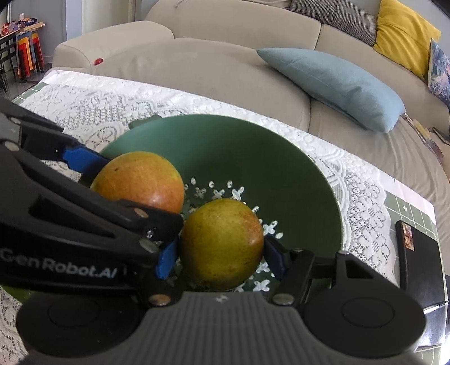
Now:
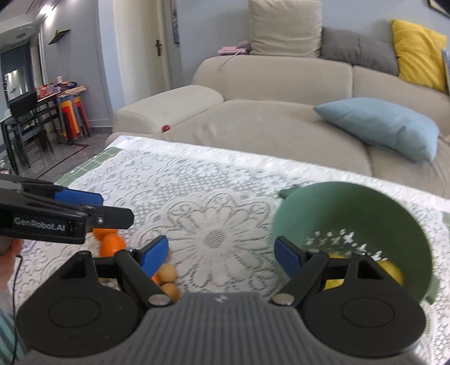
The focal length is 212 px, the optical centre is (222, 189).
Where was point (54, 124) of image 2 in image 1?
[12, 62]
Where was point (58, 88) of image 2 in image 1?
[18, 26]
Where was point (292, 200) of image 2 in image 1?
[139, 132]
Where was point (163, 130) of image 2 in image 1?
[95, 64]
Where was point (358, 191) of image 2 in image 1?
[247, 133]
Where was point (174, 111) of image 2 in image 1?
[112, 45]
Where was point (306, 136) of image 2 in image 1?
[237, 77]
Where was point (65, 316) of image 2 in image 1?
on the gripper
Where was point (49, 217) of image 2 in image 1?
on the gripper
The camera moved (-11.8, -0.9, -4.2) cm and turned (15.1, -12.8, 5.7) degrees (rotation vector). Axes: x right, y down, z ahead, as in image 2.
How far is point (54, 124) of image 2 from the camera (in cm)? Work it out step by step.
Same point in image 1: (12, 62)
Lens distortion: too large to triangulate
Depth ~ 262.0 cm
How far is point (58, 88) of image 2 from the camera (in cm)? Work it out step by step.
Same point in image 1: (18, 26)
Lens distortion: too large to triangulate
Depth ~ 189.0 cm
